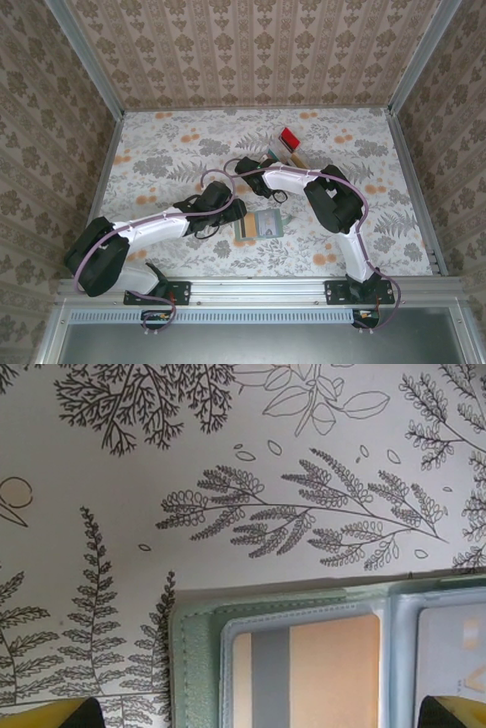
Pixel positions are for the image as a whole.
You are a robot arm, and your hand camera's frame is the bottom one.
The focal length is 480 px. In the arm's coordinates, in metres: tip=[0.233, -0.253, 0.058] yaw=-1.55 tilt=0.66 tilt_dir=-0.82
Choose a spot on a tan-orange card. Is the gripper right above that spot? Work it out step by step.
Tan-orange card: pixel (334, 716)
Going straight down, the gripper lands at: (185, 669)
Gap right in the image ~ 0.048 m
Gap up in the image ~ -0.022 m
Image right, in the arm's axes = (cos(yaw), sin(yaw)) = (cos(-1.55), sin(-1.55)) = (0.021, -1.000)
Image up, in the arm's axes = (-sin(yaw), cos(yaw)) = (1.000, 0.021)
Move = gap right * image right + gap up * image up = 0.048 * (0.021, -1.000) + (-0.022) * (1.000, 0.021) = (-0.021, -0.048) m
Goal = tip + move = (0.233, -0.253) + (-0.021, -0.048) = (0.212, -0.301) m
Length of the move = sqrt((-0.021)**2 + (-0.048)**2) = 0.052 m
Lined up (within 0.02 m)? 0.052 >= 0.02, so no
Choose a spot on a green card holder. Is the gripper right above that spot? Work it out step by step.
Green card holder: pixel (199, 716)
Going straight down, the gripper lands at: (185, 669)
Gap right in the image ~ 0.005 m
Gap up in the image ~ -0.014 m
Image right, in the arm's axes = (cos(yaw), sin(yaw)) = (cos(-1.55), sin(-1.55)) = (0.021, -1.000)
Image up, in the arm's axes = (-sin(yaw), cos(yaw)) = (1.000, 0.021)
Move = gap right * image right + gap up * image up = 0.005 * (0.021, -1.000) + (-0.014) * (1.000, 0.021) = (-0.014, -0.005) m
Goal = tip + move = (0.233, -0.253) + (-0.014, -0.005) = (0.219, -0.258) m
Length of the move = sqrt((-0.014)**2 + (-0.005)**2) = 0.015 m
Lined up (within 0.02 m)? 0.015 < 0.02, so yes
